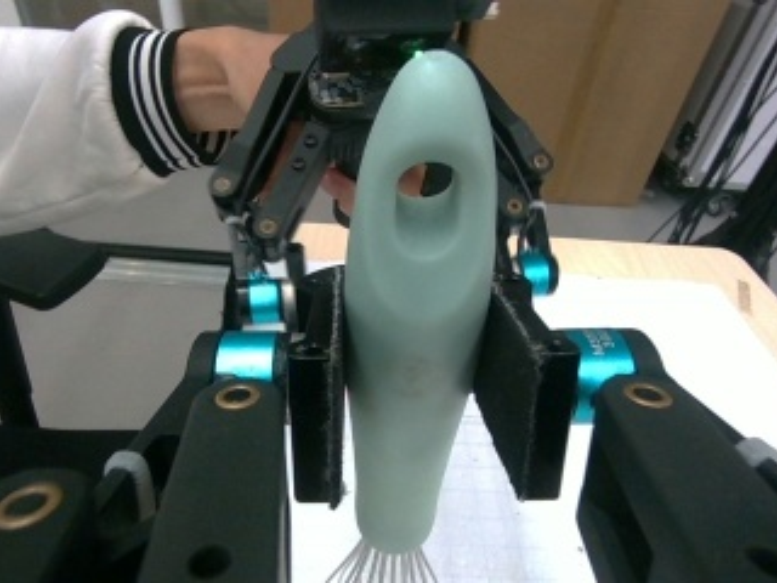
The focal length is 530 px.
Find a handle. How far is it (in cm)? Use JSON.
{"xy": [416, 319], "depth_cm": 8.4}
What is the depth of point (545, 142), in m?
1.892
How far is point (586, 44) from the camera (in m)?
1.694
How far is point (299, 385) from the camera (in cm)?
7.7
